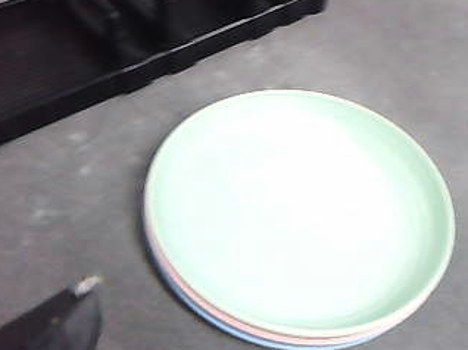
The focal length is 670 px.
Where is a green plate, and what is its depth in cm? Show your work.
Position in the image: (299, 211)
Edge pixels: (146, 187), (453, 238)
Size in pixels = sqrt((453 - 146)^2 + (238 - 187)^2) = 311 px
Real size: about 21.2 cm
Depth = focal length * real size / size in pixels = 670 * 21.2 / 311 = 45.7 cm
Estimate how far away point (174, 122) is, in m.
0.512
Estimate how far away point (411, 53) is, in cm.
63.2
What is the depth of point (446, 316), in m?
0.456
